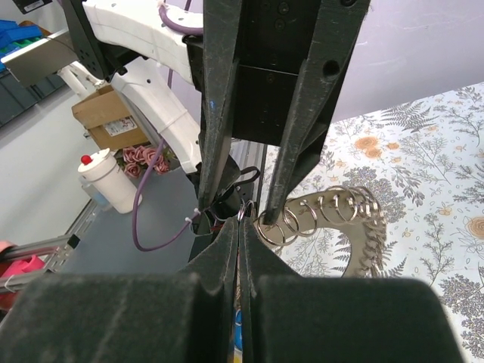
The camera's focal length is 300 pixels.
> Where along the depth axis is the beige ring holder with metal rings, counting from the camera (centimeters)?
Around 17.1 centimetres
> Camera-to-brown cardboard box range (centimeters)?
Around 97.1 centimetres
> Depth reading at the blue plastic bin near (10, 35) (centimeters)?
Around 200.3 centimetres
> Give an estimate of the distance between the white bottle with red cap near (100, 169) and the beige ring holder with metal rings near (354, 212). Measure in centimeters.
Around 67.0 centimetres
